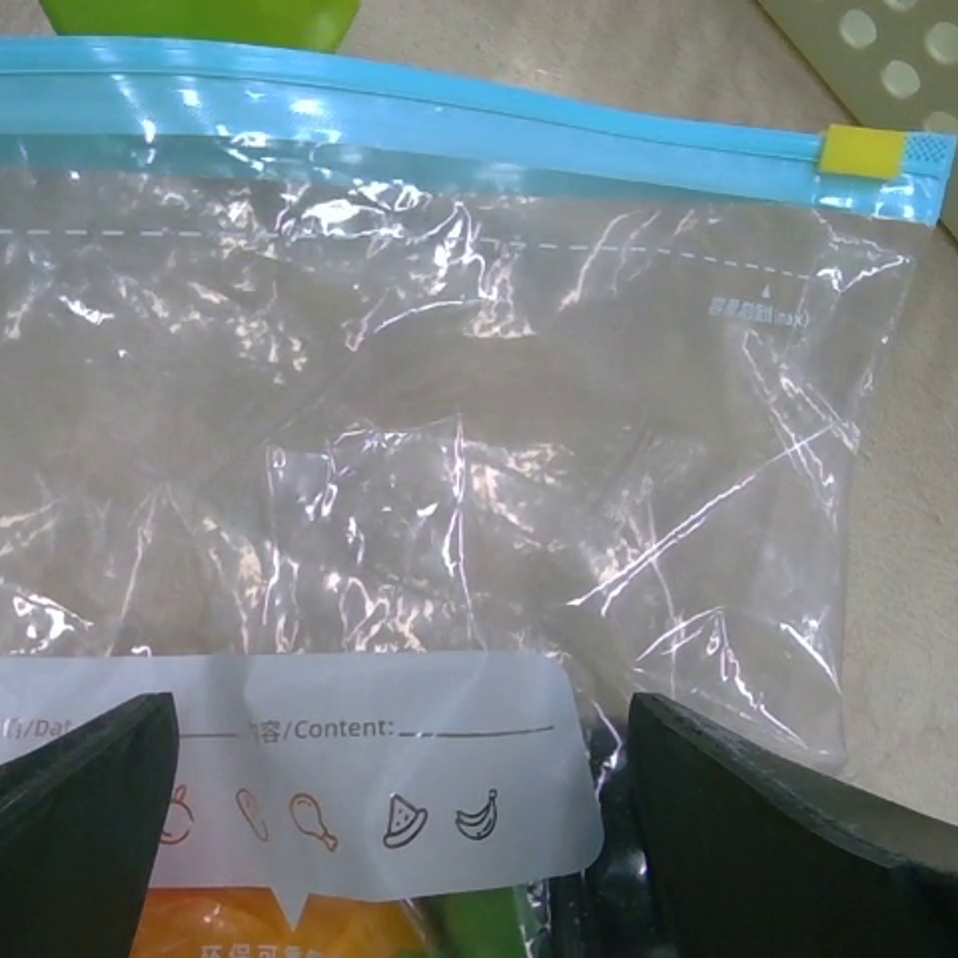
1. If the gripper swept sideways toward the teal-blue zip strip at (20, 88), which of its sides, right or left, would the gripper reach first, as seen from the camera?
right
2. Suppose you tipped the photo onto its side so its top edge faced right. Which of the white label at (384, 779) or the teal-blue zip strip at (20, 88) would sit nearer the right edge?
the teal-blue zip strip
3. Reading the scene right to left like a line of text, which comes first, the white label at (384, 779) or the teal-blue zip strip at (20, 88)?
the white label
